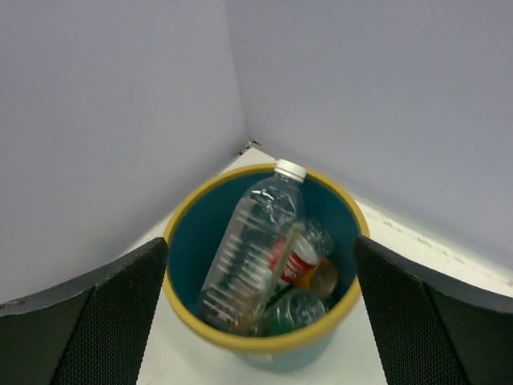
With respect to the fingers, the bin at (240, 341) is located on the left.
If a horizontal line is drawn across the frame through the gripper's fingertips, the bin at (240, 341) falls below it.
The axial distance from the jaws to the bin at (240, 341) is 0.5 cm.
